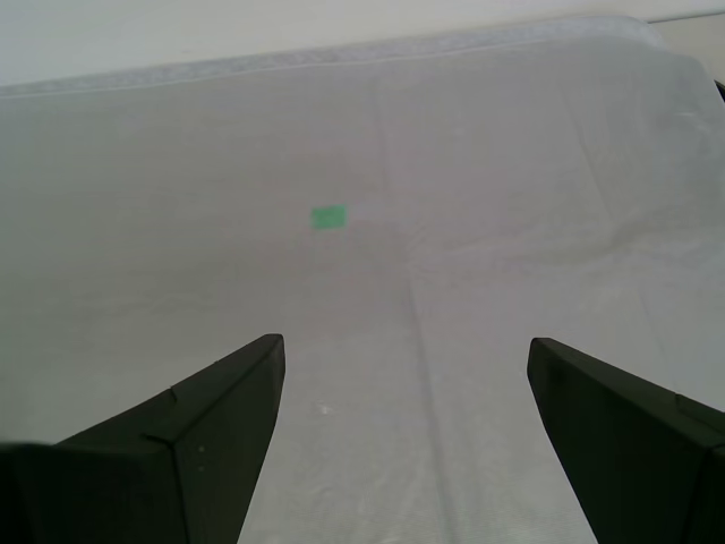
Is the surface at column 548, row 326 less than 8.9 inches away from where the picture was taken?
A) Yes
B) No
B)
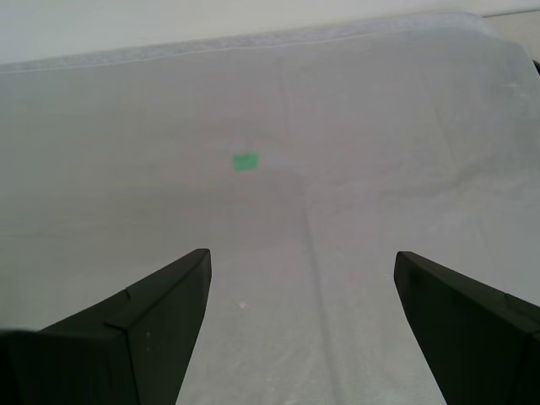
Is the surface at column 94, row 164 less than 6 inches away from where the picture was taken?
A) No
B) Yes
A)
